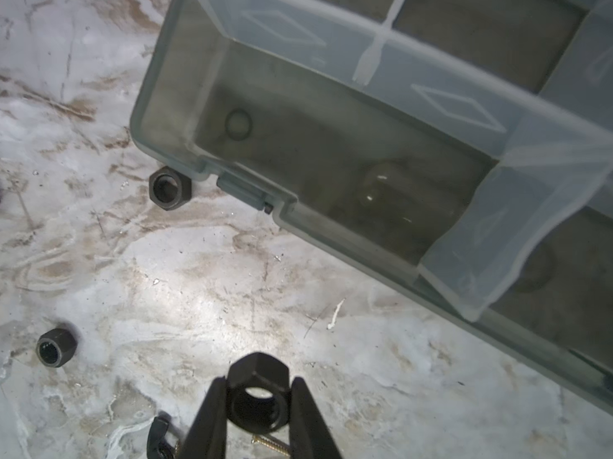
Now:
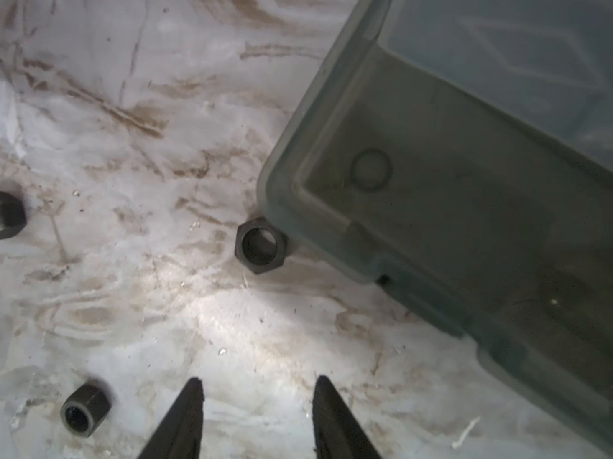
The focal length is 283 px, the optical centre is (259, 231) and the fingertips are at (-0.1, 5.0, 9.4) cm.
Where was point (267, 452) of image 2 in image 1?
[198, 359]
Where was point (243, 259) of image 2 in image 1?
[157, 201]
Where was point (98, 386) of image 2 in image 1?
[66, 328]
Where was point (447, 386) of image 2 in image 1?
[316, 280]
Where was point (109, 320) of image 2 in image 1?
[69, 270]
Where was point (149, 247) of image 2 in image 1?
[93, 206]
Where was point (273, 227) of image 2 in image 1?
[175, 173]
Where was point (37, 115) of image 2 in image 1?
[2, 115]
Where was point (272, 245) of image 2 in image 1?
[175, 187]
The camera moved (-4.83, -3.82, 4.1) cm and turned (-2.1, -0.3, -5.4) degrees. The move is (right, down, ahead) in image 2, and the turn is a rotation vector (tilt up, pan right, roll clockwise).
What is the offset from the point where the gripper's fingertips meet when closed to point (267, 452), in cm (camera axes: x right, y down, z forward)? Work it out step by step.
Same point in image 1: (198, 359)
Lens distortion: small
Corrected for the turn = (198, 359) rotated by (2.1, 0.3, 5.4) degrees = (189, 340)
Parallax in y = 340 − 452 = -112 px
Pixels from centre = 340 − 231 = 109 px
Depth = (focal length × move down − pixels from centre × move ahead) / parallax = (283 × (-3.82) − 109 × 4.1) / (-112) = (-1081.06 − 446.9) / (-112) = -1527.96 / (-112) = 13.6 cm
Right of the camera ≈ 0.4 cm
Down from the camera ≈ 10.0 cm
From the fingertips = (right, down, depth) − fingertips = (0.4, 10.0, 13.6) − (-0.1, 5.0, 9.4) = (0.5, 5.0, 4.2) cm
Between the fingers? no
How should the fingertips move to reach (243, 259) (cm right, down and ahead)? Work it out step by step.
Same point in image 1: (157, 201)
Lens distortion: small
Corrected for the turn = (157, 201) rotated by (2.1, 0.3, 5.4) degrees = (162, 181)
Parallax in x = 162 − 243 = -81 px
Pixels from centre = 162 − 259 = -97 px
Depth = (focal length × move right − pixels from centre × move ahead) / parallax = (283 × (-4.83) − (-97) × 4.1) / (-81) = (-1366.89 − (-397.7)) / (-81) = -969.19 / (-81) = 12.0 cm
Right of the camera = (x − centre x) × depth / focal length = (243 − 259) × 12.0 / 283 = -0.7 cm
Down from the camera = (y − centre y) × depth / focal length = (259 − 231) × 12.0 / 283 = 1.2 cm
From the fingertips = (right, down, depth) − fingertips = (-0.7, 1.2, 12.0) − (-0.1, 5.0, 9.4) = (-0.6, -3.8, 2.6) cm
Between the fingers? no
